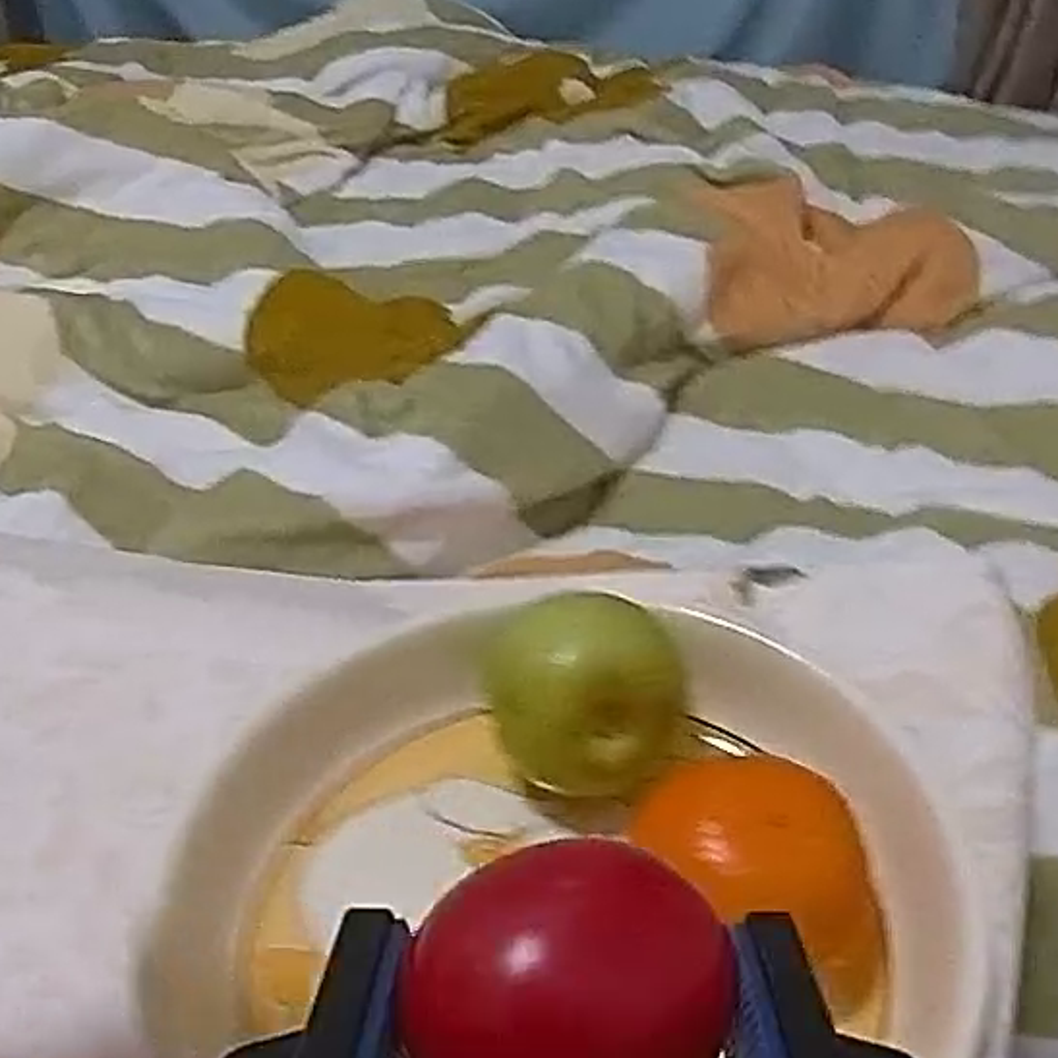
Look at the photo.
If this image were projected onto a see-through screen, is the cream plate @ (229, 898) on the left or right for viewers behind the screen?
right
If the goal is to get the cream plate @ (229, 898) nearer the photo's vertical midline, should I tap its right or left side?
left
